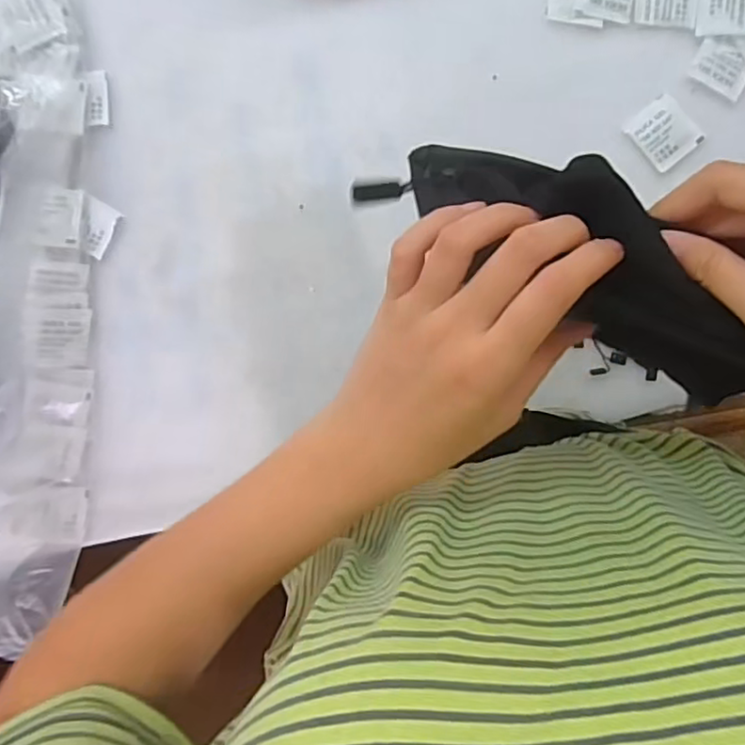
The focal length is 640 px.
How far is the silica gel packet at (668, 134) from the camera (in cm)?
43.1
